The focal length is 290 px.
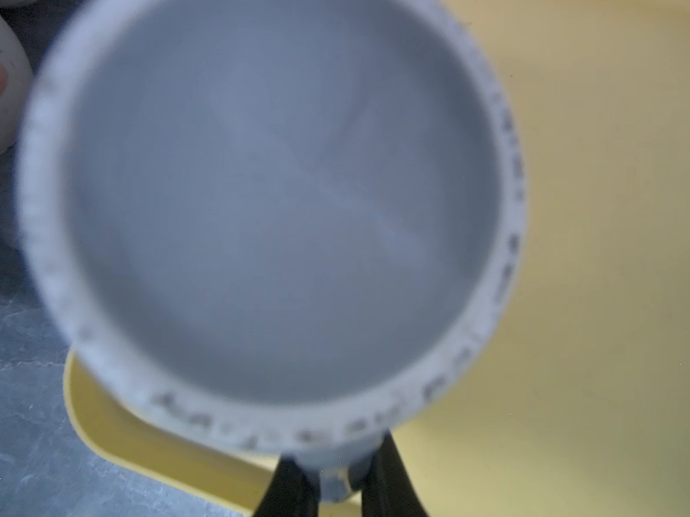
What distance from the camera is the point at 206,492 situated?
11.6 centimetres

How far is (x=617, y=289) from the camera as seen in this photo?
13.0 centimetres

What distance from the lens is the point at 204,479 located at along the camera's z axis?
4.72 inches

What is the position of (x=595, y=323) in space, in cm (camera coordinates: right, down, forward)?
(10.9, 2.7, 12.9)

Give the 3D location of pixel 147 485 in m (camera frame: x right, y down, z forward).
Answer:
(-0.091, 0.098, 0.131)

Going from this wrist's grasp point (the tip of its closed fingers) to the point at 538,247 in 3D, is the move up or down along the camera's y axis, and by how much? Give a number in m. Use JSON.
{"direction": "up", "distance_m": 0.055}

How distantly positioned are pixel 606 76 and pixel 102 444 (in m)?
0.275

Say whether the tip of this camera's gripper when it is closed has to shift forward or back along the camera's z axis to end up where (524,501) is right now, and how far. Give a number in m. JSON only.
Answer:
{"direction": "forward", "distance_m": 0.029}

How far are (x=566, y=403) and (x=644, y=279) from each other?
0.062 m

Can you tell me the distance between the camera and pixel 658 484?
12.2 cm

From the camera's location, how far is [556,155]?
137mm

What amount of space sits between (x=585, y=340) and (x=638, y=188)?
0.069 meters

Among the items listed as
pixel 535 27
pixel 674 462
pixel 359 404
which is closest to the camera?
pixel 359 404

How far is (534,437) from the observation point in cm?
12.5

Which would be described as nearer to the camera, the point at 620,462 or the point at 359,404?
the point at 359,404

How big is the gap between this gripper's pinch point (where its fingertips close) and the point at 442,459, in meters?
0.063

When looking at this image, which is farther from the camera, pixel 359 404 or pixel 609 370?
pixel 609 370

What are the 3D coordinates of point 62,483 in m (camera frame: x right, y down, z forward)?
(-0.133, 0.099, 0.132)

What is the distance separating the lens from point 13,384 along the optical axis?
137mm

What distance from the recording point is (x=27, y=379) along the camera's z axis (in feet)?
0.450

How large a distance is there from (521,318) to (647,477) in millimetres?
76

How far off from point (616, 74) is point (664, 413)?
14.3 centimetres

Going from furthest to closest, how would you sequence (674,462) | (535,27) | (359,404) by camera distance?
(535,27)
(674,462)
(359,404)

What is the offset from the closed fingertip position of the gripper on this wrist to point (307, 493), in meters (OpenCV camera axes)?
(-0.005, 0.001, -0.028)

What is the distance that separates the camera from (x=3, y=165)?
0.487 feet

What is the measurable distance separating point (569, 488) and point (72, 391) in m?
0.214
